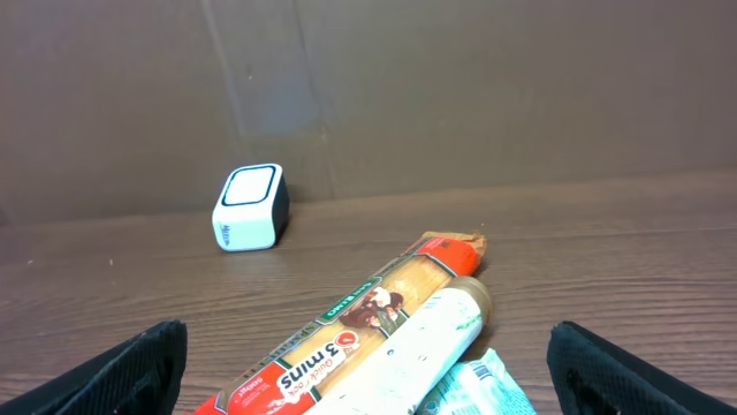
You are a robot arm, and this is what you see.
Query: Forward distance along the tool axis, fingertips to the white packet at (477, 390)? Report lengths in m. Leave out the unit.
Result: 0.109
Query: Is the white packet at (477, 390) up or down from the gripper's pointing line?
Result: down
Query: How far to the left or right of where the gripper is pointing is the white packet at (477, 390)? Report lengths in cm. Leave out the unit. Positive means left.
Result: -7.7
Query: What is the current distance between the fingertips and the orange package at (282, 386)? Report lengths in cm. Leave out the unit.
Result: 20.1
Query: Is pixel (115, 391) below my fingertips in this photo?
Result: yes
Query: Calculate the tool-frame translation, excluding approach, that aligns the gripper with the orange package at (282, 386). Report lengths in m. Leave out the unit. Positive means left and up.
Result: (0.059, -0.154)
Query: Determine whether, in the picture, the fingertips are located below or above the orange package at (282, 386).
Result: above
